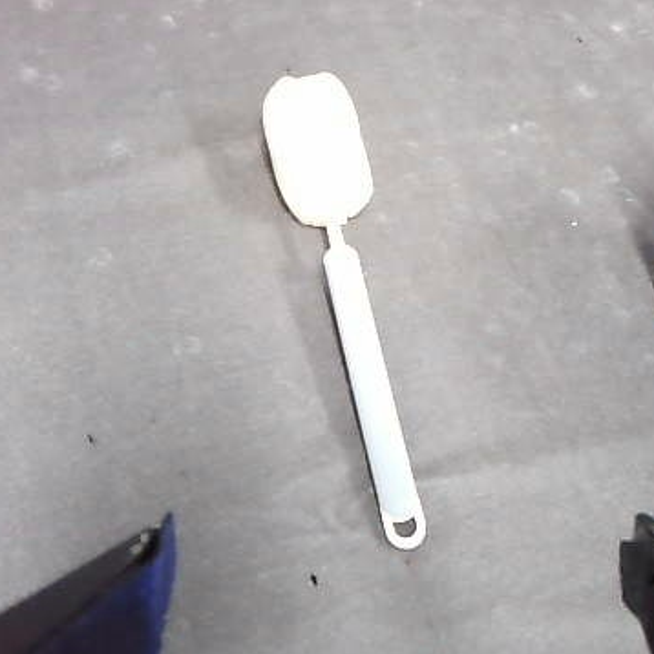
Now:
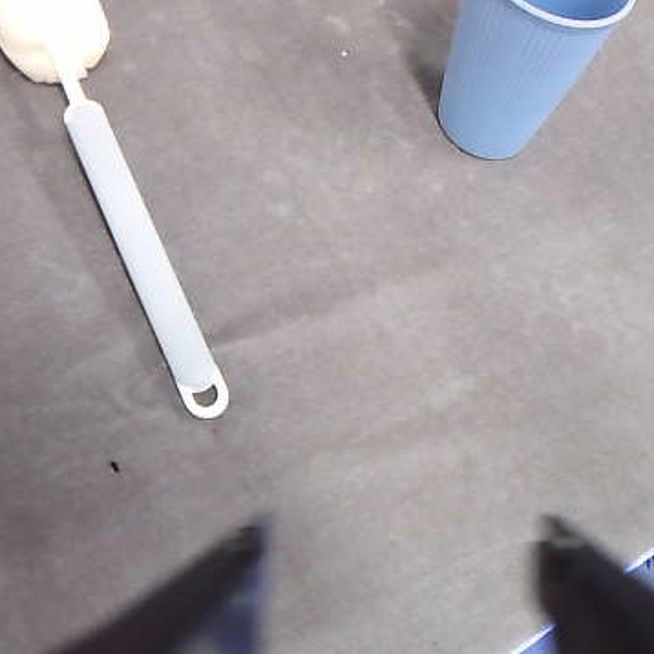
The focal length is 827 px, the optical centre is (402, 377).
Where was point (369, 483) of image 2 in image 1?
[549, 644]
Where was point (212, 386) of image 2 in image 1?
[412, 518]
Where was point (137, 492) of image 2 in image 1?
[330, 609]
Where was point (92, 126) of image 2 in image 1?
[345, 269]
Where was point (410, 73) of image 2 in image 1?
[634, 247]
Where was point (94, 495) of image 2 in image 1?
[291, 604]
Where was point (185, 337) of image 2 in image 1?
[395, 467]
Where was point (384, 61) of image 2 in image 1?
[611, 233]
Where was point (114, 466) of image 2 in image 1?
[313, 580]
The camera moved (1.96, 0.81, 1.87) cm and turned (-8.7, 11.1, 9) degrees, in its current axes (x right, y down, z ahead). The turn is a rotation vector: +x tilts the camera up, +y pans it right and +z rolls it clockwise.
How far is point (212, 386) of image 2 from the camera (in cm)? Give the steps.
In image 1: (412, 518)
Lens distortion: small
Without the rotation = (412, 518) rotated by (8.7, -11.1, -9) degrees = (264, 402)
Disparity in x = 264 - 212 = 52 px
Pixels from centre = 264 - 402 = -138 px
Depth = (focal length · move right - pixels from centre · move ahead) / disparity = (827 · 1.96 - (-138) · 1.87) / 52 = (1620.92 - (-258.06)) / 52 = 1878.98 / 52 = 36.1 cm
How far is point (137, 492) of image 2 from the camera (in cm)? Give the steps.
In image 1: (330, 609)
Lens distortion: small
Without the rotation = (330, 609) rotated by (8.7, -11.1, -9) degrees = (197, 504)
Disparity in x = 197 - 137 = 60 px
Pixels from centre = 197 - 402 = -205 px
Depth = (focal length · move right - pixels from centre · move ahead) / disparity = (827 · 1.96 - (-205) · 1.87) / 60 = (1620.92 - (-383.35)) / 60 = 2004.27 / 60 = 33.4 cm
